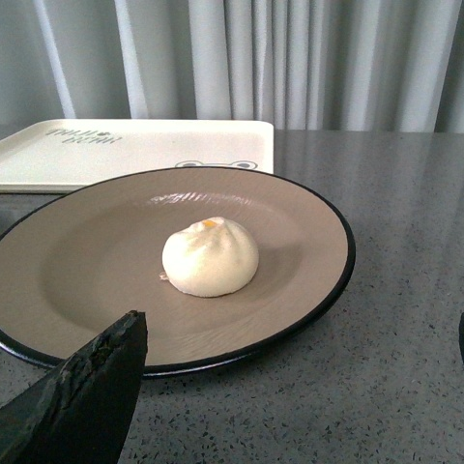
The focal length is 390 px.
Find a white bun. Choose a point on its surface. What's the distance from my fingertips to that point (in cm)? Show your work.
Where the fingertips would meet: pixel (293, 323), depth ≈ 10.0 cm
White bun: pixel (211, 257), depth ≈ 22.6 cm
Forward = object depth - fingertip depth = 22.6 - 10.0 = 12.6 cm
Right of the fingertips ≈ -3.8 cm
Down from the fingertips ≈ -1.0 cm
Distance = sqrt(forward^2 + right^2 + down^2) = sqrt(12.6^2 + (-3.8)^2 + (-1.0)^2) = 13.2 cm
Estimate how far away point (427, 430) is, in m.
0.183
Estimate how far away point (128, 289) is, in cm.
26.3
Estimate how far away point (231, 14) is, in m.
0.571
